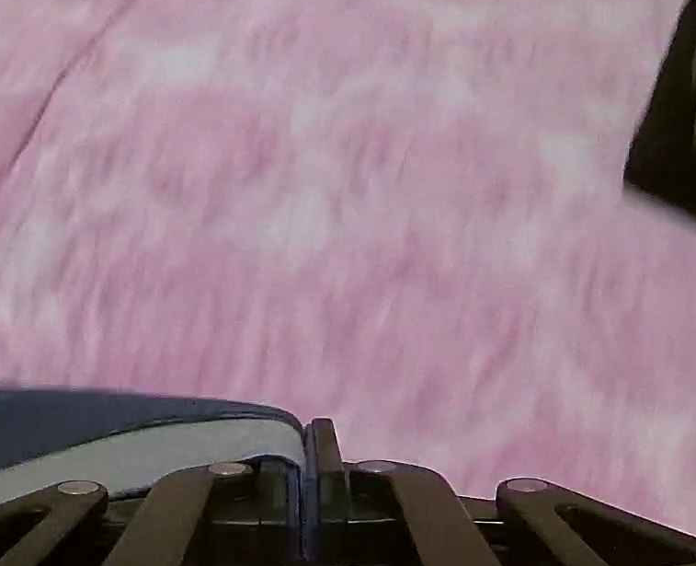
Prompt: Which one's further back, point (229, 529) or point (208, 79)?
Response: point (208, 79)

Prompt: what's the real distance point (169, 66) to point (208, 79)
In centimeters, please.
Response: 3.0 centimeters

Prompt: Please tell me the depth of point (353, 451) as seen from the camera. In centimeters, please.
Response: 29.9 centimeters

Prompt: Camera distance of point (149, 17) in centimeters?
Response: 44.4 centimeters

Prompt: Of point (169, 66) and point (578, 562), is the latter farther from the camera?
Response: no

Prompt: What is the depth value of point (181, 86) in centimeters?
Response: 40.9 centimeters

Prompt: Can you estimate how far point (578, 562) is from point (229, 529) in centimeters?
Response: 4.7 centimeters

